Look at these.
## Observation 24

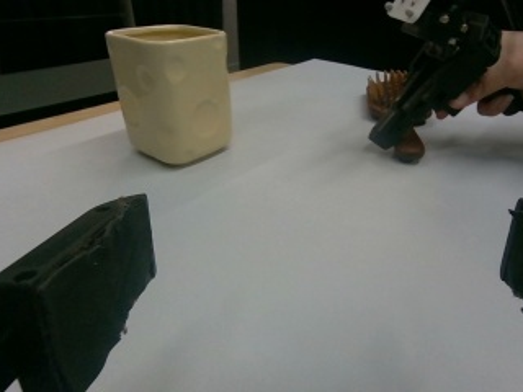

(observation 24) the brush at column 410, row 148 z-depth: 336 mm
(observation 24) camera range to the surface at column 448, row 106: 315 mm
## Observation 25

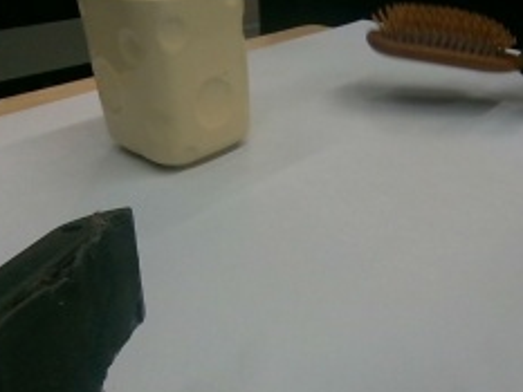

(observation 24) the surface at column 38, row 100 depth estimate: 1604 mm
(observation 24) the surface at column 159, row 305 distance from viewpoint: 204 mm
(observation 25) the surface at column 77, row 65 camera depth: 1825 mm
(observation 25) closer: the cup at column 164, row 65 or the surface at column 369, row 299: The surface at column 369, row 299
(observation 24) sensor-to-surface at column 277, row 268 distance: 226 mm
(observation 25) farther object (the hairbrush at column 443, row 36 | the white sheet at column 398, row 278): The hairbrush
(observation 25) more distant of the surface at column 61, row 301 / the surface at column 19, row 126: The surface at column 19, row 126
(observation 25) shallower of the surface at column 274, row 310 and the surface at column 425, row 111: The surface at column 274, row 310
